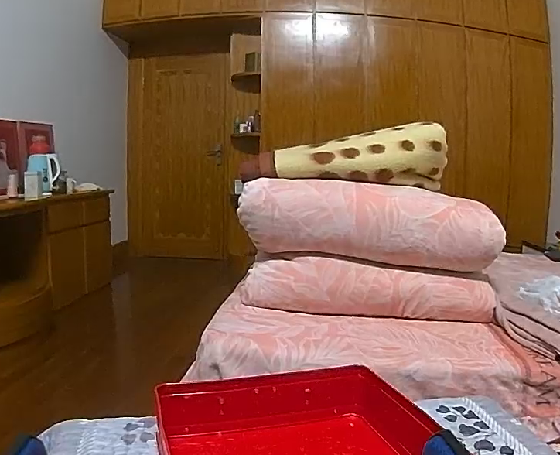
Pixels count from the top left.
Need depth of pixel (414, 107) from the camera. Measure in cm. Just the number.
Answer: 340
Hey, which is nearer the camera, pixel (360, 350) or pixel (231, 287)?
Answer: pixel (360, 350)
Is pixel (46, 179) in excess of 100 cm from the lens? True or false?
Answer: True.
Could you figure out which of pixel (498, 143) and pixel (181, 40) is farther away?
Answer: pixel (181, 40)
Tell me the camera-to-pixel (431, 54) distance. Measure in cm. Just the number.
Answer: 334
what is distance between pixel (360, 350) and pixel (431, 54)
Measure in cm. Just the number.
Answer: 305
